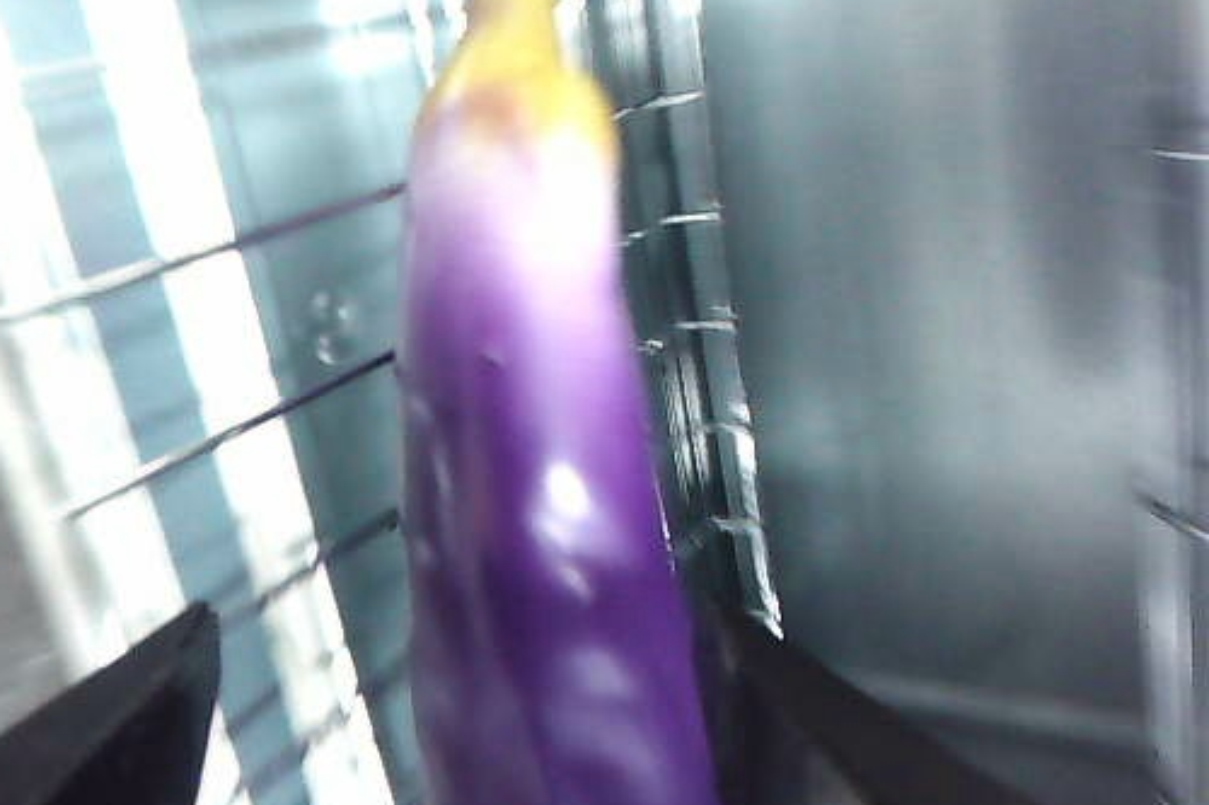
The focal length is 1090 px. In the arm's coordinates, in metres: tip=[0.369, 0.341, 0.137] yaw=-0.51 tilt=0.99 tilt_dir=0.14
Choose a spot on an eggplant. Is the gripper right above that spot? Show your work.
Eggplant: pixel (545, 523)
Going straight down, the gripper lands at: (463, 635)
Error right in the picture ≈ 0.002 m
Error up in the picture ≈ 0.013 m
Picture right, in the arm's axes = (cos(yaw), sin(yaw)) = (cos(-0.51), sin(-0.51)) = (0.873, -0.488)
Picture up, in the arm's axes = (-sin(yaw), cos(yaw)) = (0.488, 0.873)
Move = error right * picture right + error up * picture up = 0.002 * (0.873, -0.488) + 0.013 * (0.488, 0.873) = (0.008, 0.010) m
Target = tip + move = (0.369, 0.341) + (0.008, 0.010) = (0.377, 0.351) m
Length of the move = sqrt(0.008^2 + 0.010^2) = 0.013 m
Lined up (within 0.02 m)? 0.013 < 0.02, so yes
